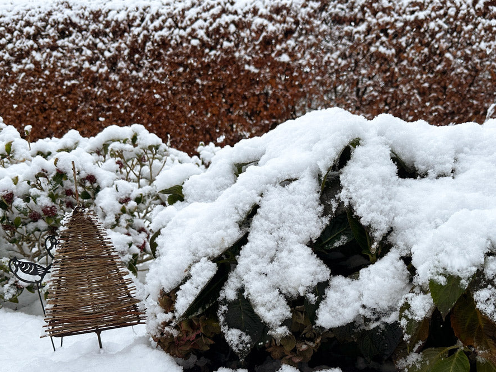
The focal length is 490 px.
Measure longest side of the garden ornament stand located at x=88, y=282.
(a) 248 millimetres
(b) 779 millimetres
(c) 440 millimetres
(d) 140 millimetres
c
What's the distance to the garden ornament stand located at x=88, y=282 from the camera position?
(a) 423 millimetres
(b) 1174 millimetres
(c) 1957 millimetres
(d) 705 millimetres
b
